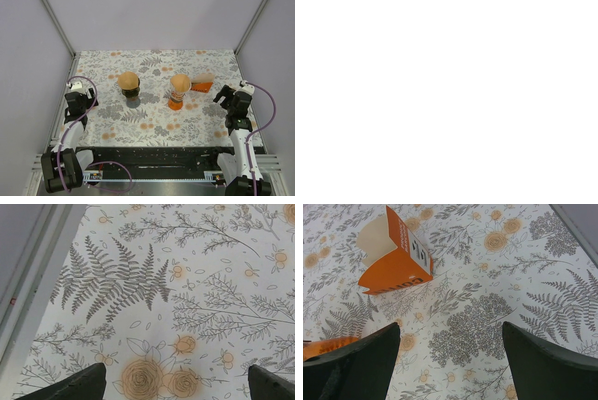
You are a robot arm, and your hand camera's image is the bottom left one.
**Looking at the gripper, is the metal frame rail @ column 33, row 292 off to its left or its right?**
left

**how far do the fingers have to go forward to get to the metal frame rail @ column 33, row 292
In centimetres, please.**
13.0

